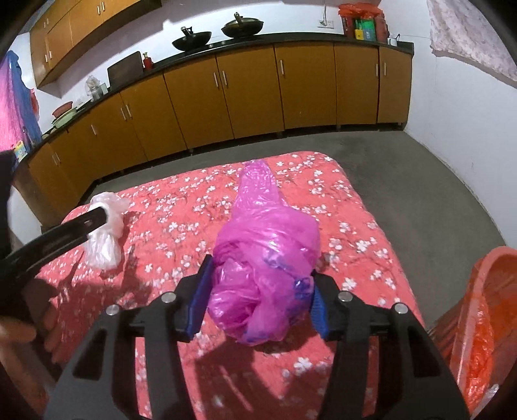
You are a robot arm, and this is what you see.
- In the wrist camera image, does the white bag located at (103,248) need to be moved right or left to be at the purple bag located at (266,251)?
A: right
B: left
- A
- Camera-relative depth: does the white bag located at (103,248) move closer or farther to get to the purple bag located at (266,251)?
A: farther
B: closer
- B
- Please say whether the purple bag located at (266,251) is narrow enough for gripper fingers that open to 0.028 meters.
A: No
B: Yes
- A
